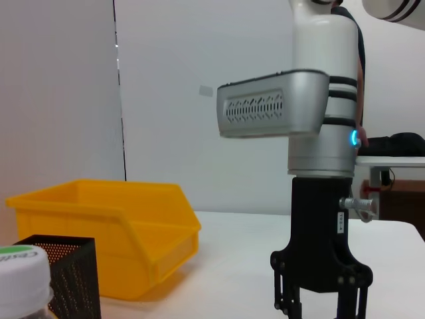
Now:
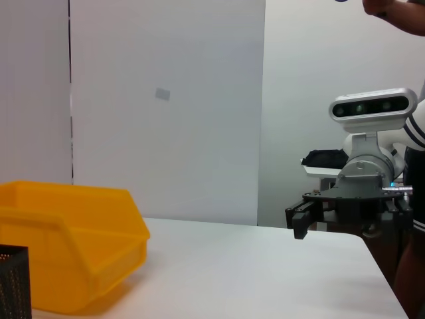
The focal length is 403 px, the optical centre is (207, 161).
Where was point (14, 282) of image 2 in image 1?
[85, 270]
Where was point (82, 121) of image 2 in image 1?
[131, 120]
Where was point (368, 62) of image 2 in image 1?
[417, 44]
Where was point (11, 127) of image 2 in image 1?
[69, 129]
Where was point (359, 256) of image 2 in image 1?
[411, 244]
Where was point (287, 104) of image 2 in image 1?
hidden
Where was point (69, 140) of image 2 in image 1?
[120, 139]
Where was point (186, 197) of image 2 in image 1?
[233, 189]
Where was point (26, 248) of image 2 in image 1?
[93, 239]
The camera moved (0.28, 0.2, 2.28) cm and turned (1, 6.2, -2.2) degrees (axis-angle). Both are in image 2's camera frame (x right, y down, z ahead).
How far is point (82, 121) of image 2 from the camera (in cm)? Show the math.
In image 1: (131, 120)
Lens distortion: small
Corrected for the turn = (131, 120) rotated by (-1, -6.2, 2.2) degrees = (86, 122)
Disparity in x = 86 - 82 = 4 px, too small to triangulate
Estimated depth ≈ 86.6 cm
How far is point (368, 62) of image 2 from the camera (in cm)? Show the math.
In image 1: (417, 44)
Lens distortion: small
Corrected for the turn = (417, 44) rotated by (-1, -6.2, 2.2) degrees = (367, 64)
Disparity in y = 64 - 62 = 2 px, too small to triangulate
Estimated depth ≈ 241.1 cm
